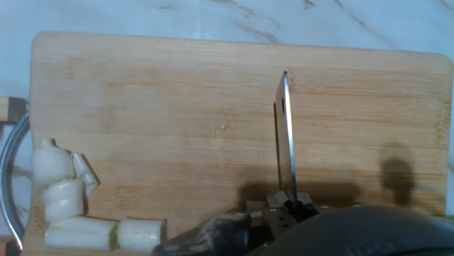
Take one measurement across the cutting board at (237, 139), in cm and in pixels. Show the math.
Real span: about 13.1 cm
Endpoints: (234, 208), (243, 43)
Span in the image = sqrt((243 - 234)^2 + (208 - 43)^2) = 165 px
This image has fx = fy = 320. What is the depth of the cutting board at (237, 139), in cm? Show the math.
Distance = focal length * real span / span in the image = 320 * 13.1 / 165 = 25.4 cm
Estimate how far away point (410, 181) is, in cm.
26.0
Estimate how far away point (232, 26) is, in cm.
27.5
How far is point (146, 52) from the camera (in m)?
0.253
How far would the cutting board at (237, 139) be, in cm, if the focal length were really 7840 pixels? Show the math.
Distance = focal length * real span / span in the image = 7840 * 13.1 / 165 = 622.4 cm
